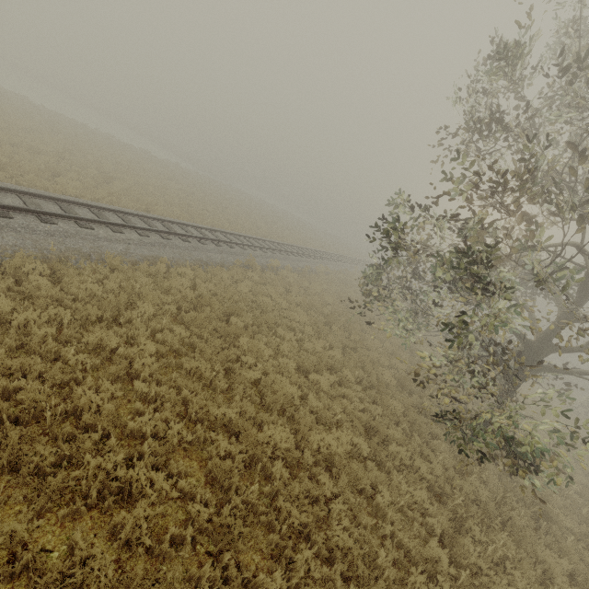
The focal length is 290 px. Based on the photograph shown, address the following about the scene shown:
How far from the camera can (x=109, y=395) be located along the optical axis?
5395 millimetres

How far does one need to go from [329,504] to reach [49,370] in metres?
5.98

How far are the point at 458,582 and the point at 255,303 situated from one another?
985 centimetres

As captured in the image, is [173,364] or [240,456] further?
[173,364]

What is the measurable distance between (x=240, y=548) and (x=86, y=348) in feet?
16.9

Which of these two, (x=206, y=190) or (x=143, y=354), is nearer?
(x=143, y=354)

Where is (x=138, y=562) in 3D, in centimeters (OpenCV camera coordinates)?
(-211, 363, 398)

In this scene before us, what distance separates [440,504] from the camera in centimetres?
743

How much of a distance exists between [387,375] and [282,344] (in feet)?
16.1

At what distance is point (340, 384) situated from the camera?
35.0 feet

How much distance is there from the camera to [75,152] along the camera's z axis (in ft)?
66.3

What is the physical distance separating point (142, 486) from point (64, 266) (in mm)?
6463

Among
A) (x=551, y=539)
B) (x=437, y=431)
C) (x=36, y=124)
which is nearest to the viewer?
(x=551, y=539)

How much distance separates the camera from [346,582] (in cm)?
502

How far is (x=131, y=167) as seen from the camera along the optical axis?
2278 centimetres

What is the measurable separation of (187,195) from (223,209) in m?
3.26

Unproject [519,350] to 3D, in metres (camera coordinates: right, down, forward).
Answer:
(6.88, 1.70, 9.00)

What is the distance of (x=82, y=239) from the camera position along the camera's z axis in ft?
32.0

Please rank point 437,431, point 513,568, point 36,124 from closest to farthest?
1. point 513,568
2. point 437,431
3. point 36,124

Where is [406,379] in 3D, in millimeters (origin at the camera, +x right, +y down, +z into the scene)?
(4675, 3559, 12312)

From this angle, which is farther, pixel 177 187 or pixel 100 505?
pixel 177 187

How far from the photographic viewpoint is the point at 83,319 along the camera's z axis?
23.0 feet
